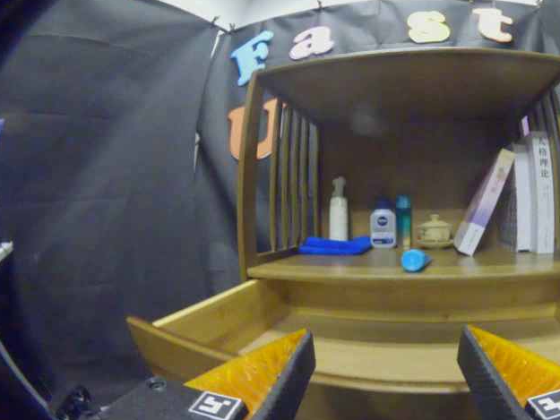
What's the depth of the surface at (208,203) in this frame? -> 131.7 cm
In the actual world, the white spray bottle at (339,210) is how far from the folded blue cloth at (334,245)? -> 13.3 cm
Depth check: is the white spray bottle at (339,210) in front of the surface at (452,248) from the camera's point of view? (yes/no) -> no
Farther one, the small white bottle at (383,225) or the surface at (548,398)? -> the small white bottle at (383,225)
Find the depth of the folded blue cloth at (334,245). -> 59.0 cm
